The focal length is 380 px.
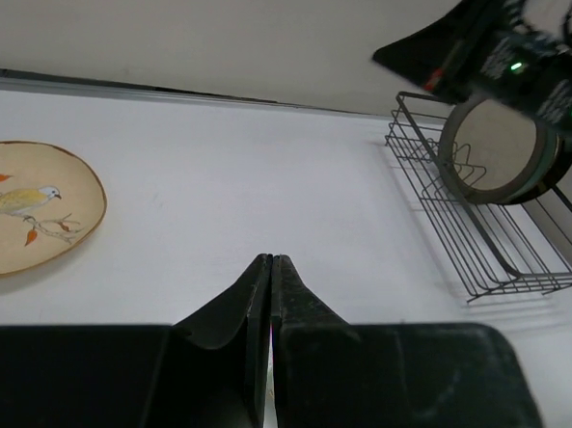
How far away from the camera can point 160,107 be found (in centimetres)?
64.5

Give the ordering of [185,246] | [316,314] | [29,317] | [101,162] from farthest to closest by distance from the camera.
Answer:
[101,162], [185,246], [29,317], [316,314]

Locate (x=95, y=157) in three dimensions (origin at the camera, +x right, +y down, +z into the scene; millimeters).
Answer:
(-269, -80, 533)

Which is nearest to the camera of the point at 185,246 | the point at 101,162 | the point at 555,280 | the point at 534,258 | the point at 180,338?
the point at 180,338

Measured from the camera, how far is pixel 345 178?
676 millimetres

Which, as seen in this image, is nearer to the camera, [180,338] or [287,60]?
[180,338]

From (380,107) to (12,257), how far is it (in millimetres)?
771

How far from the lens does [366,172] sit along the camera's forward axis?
70.8cm

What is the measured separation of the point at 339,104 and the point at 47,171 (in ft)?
1.941

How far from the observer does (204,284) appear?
458mm

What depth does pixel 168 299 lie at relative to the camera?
43.3cm

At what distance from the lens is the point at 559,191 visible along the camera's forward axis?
2.334 ft

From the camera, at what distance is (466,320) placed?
55.4 centimetres

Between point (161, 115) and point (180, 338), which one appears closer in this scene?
point (180, 338)

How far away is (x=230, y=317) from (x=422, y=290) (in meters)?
0.536

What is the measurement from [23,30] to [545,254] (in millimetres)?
976

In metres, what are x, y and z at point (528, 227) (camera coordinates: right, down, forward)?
(0.499, 0.027, 0.769)

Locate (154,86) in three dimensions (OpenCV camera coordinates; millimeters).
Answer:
(-238, -232, 685)

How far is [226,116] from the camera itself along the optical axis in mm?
685

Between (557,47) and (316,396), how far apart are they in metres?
0.357

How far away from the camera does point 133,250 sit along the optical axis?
0.459 meters

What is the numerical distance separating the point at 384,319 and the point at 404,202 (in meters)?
0.254
